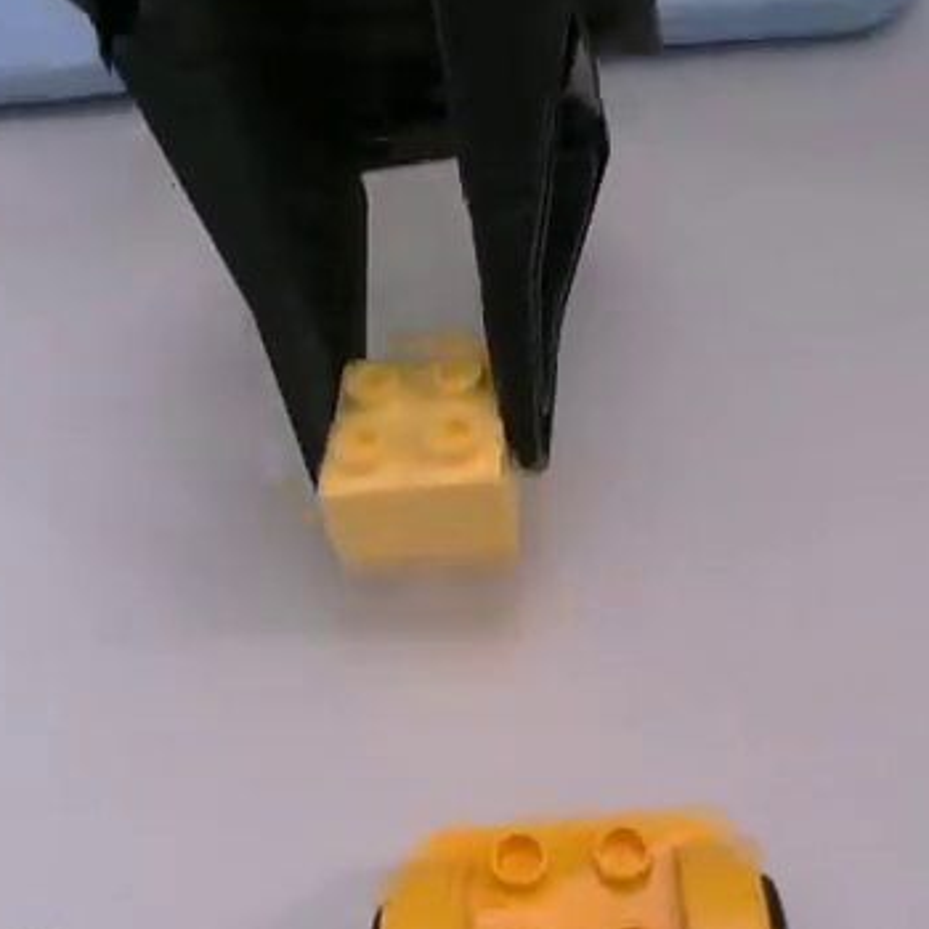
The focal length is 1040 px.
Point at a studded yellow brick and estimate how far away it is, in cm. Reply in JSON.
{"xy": [418, 481], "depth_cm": 17.5}
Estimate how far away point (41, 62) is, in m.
0.36
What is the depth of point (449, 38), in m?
0.15
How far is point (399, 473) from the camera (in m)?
0.18
